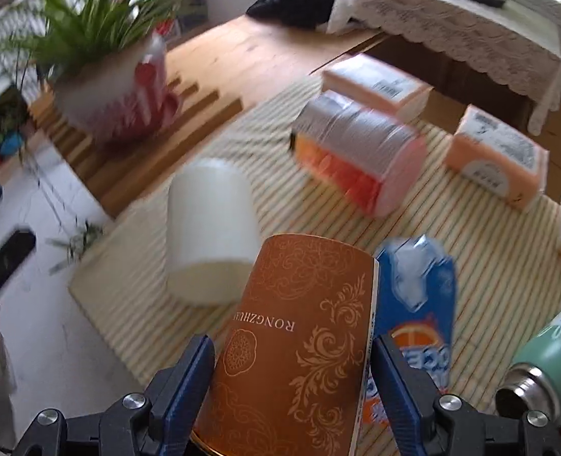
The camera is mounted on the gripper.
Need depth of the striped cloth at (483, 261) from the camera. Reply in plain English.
The striped cloth at (483, 261) sits 24.7 cm from the camera.

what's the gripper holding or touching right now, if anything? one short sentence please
it's holding a brown-orange container with a gold floral pattern.

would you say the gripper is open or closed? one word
closed

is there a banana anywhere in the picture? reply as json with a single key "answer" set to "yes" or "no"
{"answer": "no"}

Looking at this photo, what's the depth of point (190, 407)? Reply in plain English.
Point (190, 407) has a depth from the camera of 8.2 cm.

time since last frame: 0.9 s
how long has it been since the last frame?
0.9 s

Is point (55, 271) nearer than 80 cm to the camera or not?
no

